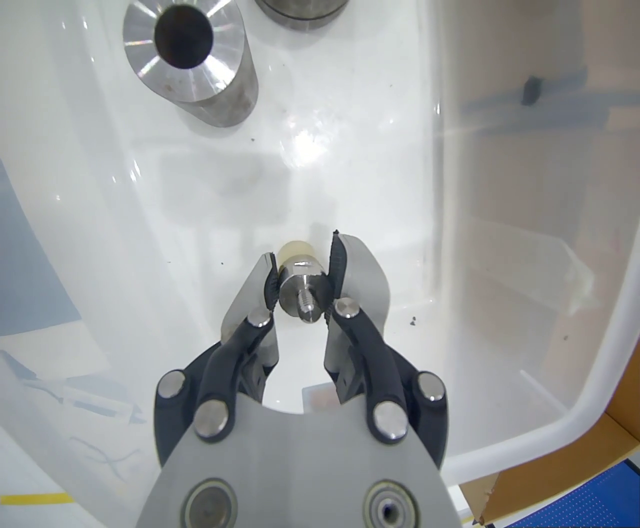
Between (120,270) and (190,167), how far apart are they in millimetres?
77

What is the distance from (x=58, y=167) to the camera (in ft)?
0.393

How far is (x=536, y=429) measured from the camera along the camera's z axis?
0.088 m

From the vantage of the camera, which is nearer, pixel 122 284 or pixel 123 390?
pixel 122 284

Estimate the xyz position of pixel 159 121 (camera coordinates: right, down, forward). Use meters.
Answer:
(-0.077, -0.066, 0.119)

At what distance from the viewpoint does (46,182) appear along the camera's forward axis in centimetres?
12.2

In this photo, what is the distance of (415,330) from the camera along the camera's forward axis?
0.179 meters

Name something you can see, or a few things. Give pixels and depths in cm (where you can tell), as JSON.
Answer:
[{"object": "clear plastic bin", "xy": [519, 439]}, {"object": "hollow metal cylinder", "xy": [193, 64], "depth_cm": 7.5}]

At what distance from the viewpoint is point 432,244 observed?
0.155 m

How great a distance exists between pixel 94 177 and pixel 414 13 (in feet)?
0.614

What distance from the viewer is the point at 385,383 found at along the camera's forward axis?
0.212 feet

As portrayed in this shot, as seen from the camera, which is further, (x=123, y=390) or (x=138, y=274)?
(x=123, y=390)

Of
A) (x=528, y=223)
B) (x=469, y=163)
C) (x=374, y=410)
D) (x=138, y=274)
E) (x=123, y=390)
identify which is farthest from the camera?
(x=123, y=390)

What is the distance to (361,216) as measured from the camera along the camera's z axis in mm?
145

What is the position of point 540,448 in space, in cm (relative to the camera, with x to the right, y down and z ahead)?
(9.6, 8.1, 8.6)

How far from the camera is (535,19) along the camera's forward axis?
0.069 m

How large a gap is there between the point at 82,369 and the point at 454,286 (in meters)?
0.273

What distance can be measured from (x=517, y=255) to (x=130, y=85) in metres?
0.200
